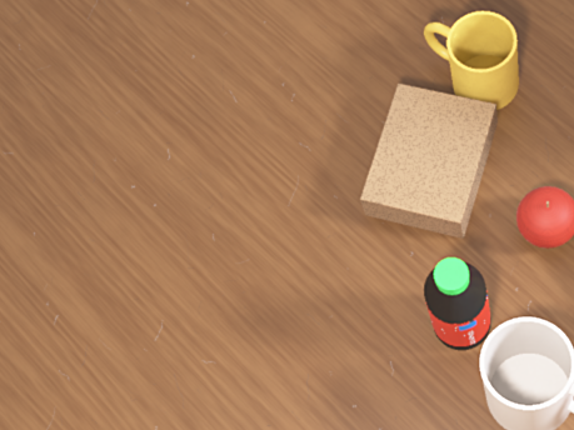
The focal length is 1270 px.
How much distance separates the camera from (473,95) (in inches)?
51.10

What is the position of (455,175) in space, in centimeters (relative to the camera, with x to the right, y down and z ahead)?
(16.8, -3.9, 125.9)

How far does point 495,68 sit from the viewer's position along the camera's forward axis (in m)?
1.244

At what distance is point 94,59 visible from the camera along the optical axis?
1443 mm

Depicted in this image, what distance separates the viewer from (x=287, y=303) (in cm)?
129.1

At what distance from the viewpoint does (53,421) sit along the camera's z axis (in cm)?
129.2

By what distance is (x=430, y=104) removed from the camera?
129.3cm

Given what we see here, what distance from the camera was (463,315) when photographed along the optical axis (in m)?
1.141

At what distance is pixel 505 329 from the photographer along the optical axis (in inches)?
44.58

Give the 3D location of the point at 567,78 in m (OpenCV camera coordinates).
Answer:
(0.294, -0.144, 1.324)
